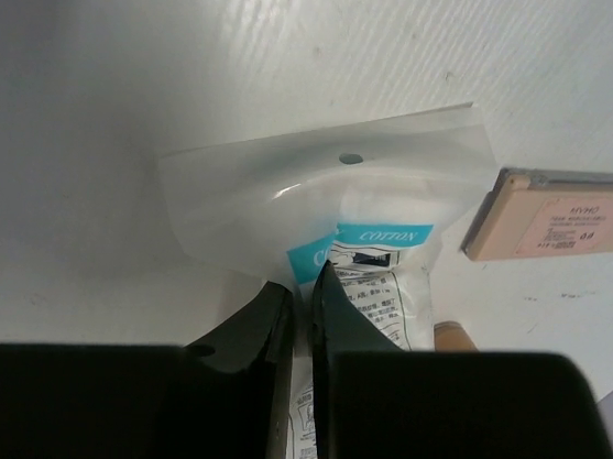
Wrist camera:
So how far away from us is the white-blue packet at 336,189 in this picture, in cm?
I'd say 13.2 cm.
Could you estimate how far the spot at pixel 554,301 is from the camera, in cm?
Roughly 26.5 cm.
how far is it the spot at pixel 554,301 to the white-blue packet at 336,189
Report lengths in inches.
About 8.2 in.
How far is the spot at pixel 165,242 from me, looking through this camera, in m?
Its depth is about 0.150 m.
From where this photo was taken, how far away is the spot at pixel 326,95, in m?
Depth: 0.132 m.
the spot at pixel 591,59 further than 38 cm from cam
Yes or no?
No
